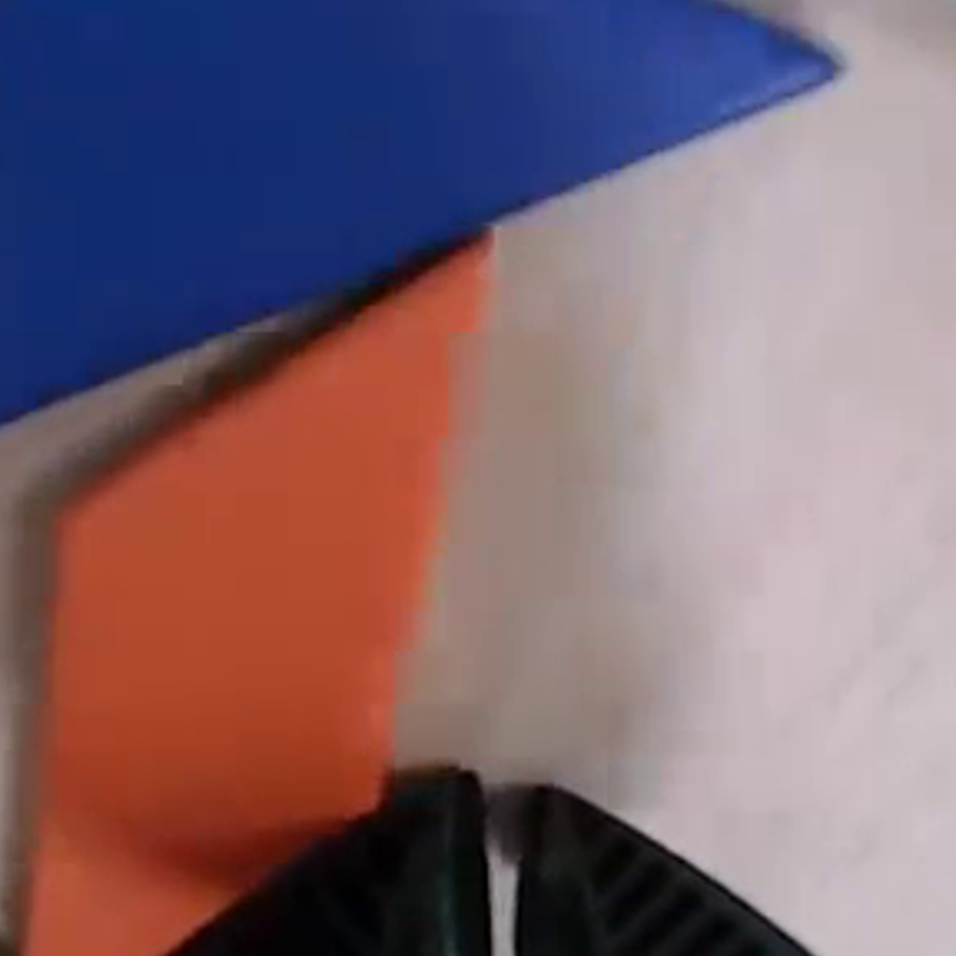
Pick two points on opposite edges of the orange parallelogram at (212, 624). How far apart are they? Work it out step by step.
Real size ≈ 2.7 cm
Edges: (47, 592), (399, 662)
Size in the image = √((399 - 47)² + (662 - 592)²) = 359 px
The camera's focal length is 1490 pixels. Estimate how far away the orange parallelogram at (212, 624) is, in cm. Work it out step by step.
Depth = focal length · real size / size in the image = 1490 · 2.7 / 359 = 11.2 cm
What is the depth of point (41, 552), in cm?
11.9
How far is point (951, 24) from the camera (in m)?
0.10
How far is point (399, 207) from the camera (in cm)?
10.2
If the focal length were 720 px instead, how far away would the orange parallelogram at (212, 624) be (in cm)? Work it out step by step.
Depth = focal length · real size / size in the image = 720 · 2.7 / 359 = 5.4 cm
